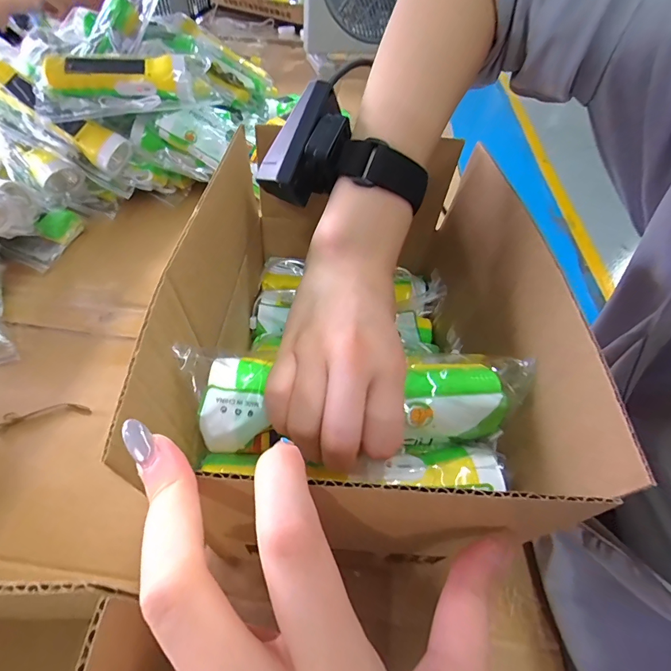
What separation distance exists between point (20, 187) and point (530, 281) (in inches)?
21.58

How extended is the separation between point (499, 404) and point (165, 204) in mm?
530

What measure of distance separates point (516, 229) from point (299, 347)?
0.531 feet

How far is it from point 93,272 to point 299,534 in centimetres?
47.5

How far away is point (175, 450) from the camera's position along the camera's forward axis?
0.13 meters

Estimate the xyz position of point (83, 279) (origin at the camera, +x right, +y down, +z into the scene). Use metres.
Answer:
(-0.305, -0.068, 0.451)

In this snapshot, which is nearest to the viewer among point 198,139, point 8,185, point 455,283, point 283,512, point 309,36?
point 283,512

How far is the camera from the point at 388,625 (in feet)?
0.90

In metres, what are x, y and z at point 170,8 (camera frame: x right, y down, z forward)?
(-0.450, -0.896, 0.994)

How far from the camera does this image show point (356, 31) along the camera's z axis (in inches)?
35.22

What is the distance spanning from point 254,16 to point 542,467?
1.51 m

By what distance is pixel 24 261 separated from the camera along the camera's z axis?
44.3cm

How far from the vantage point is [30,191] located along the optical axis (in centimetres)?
44.4

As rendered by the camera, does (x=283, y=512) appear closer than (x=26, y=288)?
Yes

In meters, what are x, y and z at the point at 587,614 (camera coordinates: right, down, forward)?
(0.157, 0.173, 0.250)

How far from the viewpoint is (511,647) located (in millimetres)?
269

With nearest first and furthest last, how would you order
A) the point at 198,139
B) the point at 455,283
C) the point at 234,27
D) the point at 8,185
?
the point at 455,283
the point at 8,185
the point at 198,139
the point at 234,27

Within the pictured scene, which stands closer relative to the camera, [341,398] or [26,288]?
[341,398]

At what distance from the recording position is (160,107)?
47.1cm

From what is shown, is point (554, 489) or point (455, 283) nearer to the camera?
point (554, 489)

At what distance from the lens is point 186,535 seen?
10.6 cm

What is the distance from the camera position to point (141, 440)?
12.5 centimetres

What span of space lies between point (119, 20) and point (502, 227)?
0.62 m
